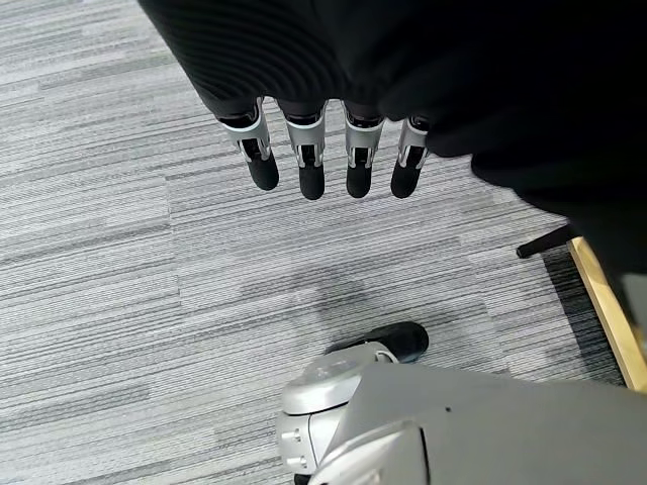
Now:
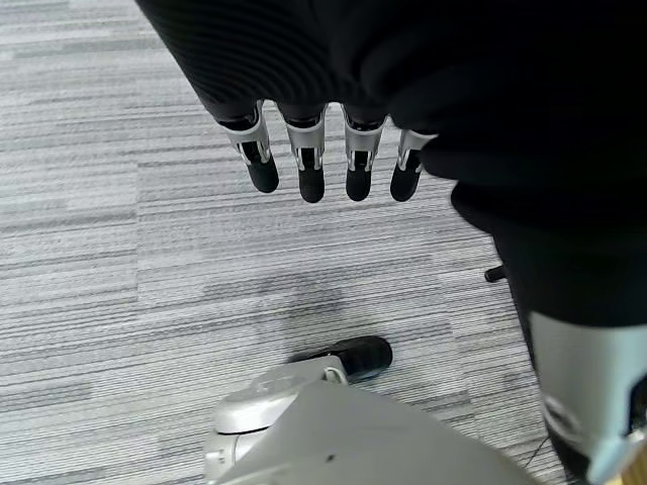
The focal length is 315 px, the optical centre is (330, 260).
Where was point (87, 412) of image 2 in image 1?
[148, 411]
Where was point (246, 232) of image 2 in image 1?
[273, 232]
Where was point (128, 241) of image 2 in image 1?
[166, 251]
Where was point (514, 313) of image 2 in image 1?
[550, 288]
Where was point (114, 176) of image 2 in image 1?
[146, 191]
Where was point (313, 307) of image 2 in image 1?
[345, 298]
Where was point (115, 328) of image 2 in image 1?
[164, 332]
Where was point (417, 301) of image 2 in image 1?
[448, 284]
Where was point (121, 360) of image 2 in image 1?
[173, 361]
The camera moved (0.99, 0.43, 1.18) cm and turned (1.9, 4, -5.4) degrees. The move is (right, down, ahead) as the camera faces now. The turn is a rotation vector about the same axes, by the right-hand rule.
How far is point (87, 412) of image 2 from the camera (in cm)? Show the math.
In image 1: (148, 411)
Lens distortion: small
Without the rotation = (148, 411) rotated by (-1.9, -4, 5.4) degrees = (99, 411)
Shift in x = 99 - 87 = 12 px
Pixels from centre = 99 - 330 = -231 px
Depth = (focal length * move right - pixels from centre * move ahead) / shift = (315 * 0.99 - (-231) * 1.18) / 12 = (311.85 - (-272.58)) / 12 = 584.43 / 12 = 48.7 cm
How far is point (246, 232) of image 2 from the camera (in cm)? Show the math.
In image 1: (273, 232)
Lens distortion: small
Without the rotation = (273, 232) rotated by (-1.9, -4, 5.4) degrees = (253, 236)
Shift in x = 253 - 246 = 7 px, too small to triangulate
Estimated depth ≈ 57.1 cm
